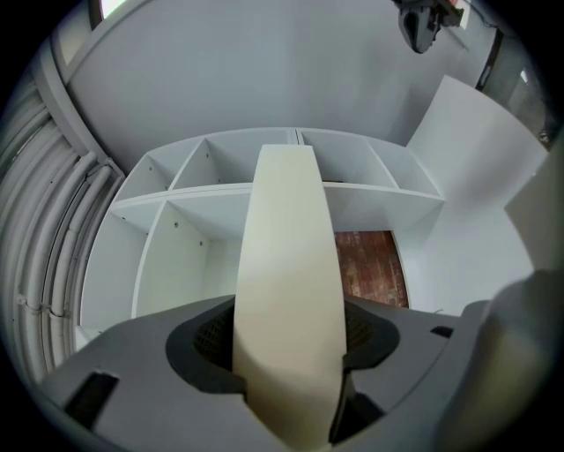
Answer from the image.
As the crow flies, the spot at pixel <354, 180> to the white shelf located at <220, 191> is 49.7 cm.
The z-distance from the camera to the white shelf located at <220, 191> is 25.9 cm.
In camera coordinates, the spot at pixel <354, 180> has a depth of 49.4 cm.
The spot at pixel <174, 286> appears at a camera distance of 25.9 cm.
